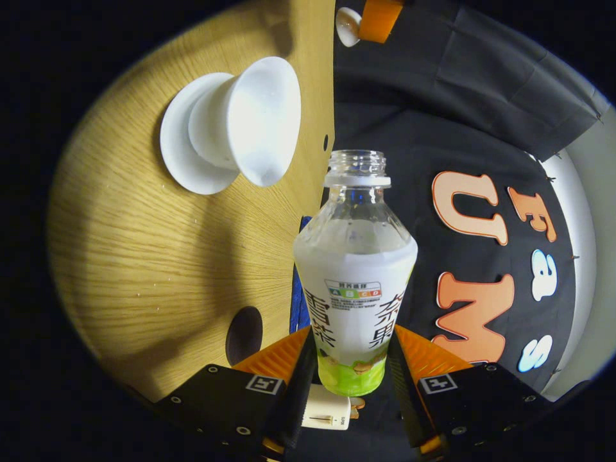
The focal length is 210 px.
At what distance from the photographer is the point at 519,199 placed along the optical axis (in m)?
0.482

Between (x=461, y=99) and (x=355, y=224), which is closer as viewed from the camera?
(x=355, y=224)

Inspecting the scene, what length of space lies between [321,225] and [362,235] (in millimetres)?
16

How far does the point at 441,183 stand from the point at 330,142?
40.2 centimetres

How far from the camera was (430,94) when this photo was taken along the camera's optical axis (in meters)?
0.534

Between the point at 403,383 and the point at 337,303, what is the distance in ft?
0.178

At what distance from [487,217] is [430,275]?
32.3 centimetres

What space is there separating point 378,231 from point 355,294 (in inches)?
1.04

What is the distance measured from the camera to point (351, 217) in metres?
0.073

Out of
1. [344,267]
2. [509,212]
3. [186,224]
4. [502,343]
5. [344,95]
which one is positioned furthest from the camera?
[344,95]

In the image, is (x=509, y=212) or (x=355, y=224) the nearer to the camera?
(x=355, y=224)

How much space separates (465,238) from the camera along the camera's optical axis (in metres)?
0.477

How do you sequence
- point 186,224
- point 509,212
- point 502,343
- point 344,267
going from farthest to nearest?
point 509,212
point 502,343
point 186,224
point 344,267

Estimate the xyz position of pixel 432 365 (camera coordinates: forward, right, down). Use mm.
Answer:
(63, 53, 72)

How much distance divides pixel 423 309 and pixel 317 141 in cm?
56.8

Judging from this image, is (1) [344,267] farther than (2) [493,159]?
No

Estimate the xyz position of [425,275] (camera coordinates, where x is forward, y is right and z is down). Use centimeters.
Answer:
(47.2, 30.9, 13.6)

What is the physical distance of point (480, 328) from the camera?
36.5cm

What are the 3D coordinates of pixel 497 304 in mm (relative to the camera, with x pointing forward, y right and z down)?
(377, 545, 252)

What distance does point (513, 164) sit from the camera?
0.534 m

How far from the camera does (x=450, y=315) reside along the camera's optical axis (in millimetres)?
408

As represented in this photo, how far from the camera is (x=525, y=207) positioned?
46.7cm

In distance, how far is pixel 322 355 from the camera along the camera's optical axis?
10.1 cm
